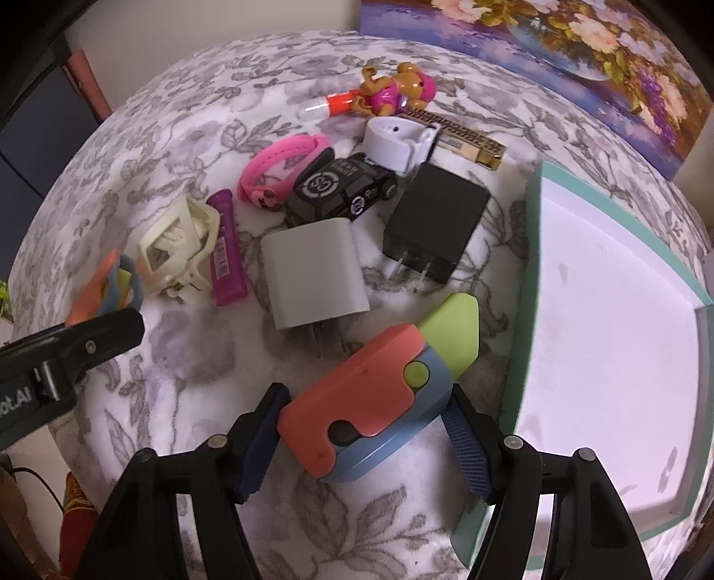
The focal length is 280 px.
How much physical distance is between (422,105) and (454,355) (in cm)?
19.9

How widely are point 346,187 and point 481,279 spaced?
86 mm

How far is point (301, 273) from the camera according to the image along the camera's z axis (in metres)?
0.110

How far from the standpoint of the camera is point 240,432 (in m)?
0.078

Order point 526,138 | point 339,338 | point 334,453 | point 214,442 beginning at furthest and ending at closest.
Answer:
point 526,138, point 339,338, point 334,453, point 214,442

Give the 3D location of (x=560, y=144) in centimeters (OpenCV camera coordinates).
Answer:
(19.6, -16.7, 17.9)

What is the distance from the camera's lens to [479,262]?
14.1 centimetres

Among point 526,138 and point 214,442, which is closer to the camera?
point 214,442

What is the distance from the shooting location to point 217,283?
0.426 ft

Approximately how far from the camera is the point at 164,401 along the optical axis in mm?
120

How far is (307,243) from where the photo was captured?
11.0 centimetres

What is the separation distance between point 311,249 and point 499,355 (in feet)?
0.339

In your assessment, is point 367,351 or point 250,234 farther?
point 250,234

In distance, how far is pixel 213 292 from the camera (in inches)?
5.14

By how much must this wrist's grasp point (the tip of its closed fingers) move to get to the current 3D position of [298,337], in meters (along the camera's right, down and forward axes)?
(-0.032, -0.025, 0.001)

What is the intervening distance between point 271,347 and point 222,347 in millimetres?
29

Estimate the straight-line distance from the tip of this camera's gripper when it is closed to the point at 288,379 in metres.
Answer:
0.037

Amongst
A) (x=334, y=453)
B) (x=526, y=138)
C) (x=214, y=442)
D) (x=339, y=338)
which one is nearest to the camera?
(x=214, y=442)

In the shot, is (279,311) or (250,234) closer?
(279,311)

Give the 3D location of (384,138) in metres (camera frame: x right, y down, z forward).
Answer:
(0.013, -0.097, 0.128)

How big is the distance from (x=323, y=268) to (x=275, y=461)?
9.2cm

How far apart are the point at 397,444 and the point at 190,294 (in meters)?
0.136

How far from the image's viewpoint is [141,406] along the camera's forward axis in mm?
118

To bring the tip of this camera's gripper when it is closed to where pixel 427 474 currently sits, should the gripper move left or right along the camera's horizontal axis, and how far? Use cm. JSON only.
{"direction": "right", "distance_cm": 3.0}

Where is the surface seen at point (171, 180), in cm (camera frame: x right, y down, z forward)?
(-16.0, -11.2, 17.0)

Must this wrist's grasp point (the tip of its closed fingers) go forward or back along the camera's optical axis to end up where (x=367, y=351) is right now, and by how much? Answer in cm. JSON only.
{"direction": "back", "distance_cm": 2.3}

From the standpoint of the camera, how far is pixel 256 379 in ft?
0.409
